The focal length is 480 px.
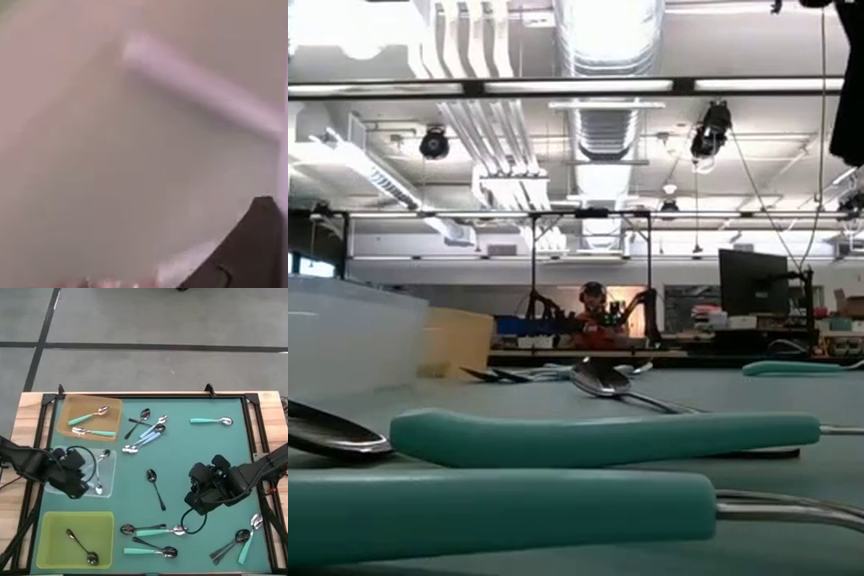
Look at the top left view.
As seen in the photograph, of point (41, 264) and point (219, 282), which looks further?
point (41, 264)

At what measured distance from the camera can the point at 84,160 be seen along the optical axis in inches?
9.48

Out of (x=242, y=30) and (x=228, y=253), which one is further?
(x=242, y=30)

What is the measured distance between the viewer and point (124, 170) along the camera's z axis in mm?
236

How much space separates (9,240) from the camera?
0.805 feet

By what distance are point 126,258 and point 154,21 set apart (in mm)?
114

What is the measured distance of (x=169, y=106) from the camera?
235 millimetres

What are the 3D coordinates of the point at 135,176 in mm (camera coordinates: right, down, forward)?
(-3, 15, 235)

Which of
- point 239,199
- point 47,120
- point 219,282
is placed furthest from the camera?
point 47,120

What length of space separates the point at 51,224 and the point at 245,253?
0.579 ft

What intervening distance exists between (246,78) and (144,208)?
78 mm

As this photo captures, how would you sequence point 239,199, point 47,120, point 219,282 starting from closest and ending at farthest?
point 219,282, point 239,199, point 47,120

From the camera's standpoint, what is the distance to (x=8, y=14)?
258mm

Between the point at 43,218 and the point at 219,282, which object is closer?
the point at 219,282

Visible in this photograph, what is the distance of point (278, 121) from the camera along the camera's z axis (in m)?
0.223

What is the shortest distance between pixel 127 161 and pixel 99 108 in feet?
0.095

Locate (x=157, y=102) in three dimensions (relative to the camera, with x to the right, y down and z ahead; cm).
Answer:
(0.7, -2.0, 23.6)

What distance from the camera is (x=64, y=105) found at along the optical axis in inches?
9.66

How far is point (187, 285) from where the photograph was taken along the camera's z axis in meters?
0.067

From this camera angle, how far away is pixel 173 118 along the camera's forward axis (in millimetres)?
234

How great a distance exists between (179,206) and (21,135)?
82 mm

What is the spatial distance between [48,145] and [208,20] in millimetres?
96

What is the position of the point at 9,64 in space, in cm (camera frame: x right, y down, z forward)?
(-6.2, -3.8, 25.4)
